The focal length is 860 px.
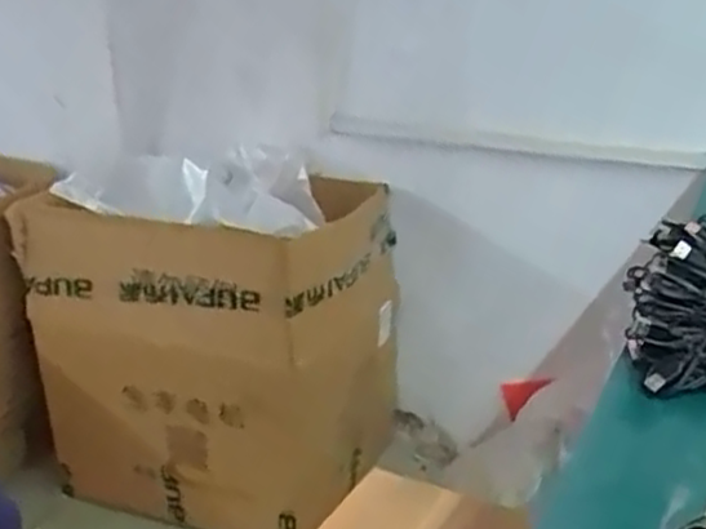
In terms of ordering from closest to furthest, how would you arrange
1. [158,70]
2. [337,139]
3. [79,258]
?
[79,258]
[337,139]
[158,70]

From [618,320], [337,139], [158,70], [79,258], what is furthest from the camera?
[158,70]

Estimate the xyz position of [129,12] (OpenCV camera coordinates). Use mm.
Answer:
(-473, -539, 1893)

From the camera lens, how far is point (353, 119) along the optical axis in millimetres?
1625

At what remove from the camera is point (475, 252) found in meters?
1.570

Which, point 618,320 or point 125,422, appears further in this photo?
point 125,422

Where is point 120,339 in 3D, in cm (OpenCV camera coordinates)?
(-38.9, 12.7, 149.8)

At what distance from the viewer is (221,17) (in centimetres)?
179.7

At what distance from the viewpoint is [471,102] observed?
54.67 inches

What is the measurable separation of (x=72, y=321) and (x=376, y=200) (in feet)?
1.832

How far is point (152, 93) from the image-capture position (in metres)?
1.939

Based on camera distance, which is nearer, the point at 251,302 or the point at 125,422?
the point at 251,302

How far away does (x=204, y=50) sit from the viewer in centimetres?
185.3

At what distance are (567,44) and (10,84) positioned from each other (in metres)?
1.438

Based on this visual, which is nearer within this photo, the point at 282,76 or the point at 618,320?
the point at 618,320

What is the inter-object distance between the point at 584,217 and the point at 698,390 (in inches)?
28.60

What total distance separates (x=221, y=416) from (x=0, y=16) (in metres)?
1.120

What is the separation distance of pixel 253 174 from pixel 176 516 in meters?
0.631

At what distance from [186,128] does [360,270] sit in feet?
2.048

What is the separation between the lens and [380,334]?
156.5 cm

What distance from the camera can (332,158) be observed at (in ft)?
5.505

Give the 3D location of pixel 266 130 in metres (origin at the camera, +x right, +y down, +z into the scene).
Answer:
(-0.176, -0.275, 1.800)

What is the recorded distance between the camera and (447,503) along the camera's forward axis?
85.1 cm
